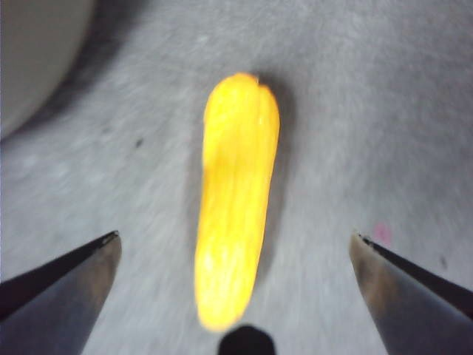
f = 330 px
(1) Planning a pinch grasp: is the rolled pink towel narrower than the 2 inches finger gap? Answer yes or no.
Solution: not in view
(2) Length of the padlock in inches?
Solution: can't see any padlock
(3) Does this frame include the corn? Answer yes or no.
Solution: yes
